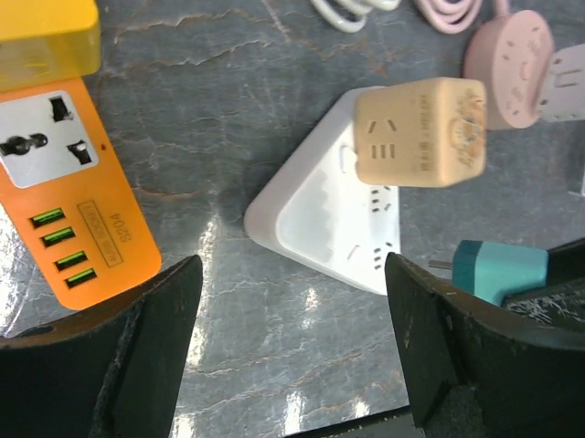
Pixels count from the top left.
Of the two sideways gaps around the plug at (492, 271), is the gap to the left border the smaller one?
1. no
2. yes
Answer:
1.
To centre the plug in the shot, which way should the camera pan, right or left?
1. left
2. right
Answer:
2.
Does hugging the left side of the frame give more or less clearance from the beige cube adapter than hugging the right side?
1. more
2. less
Answer:
1.
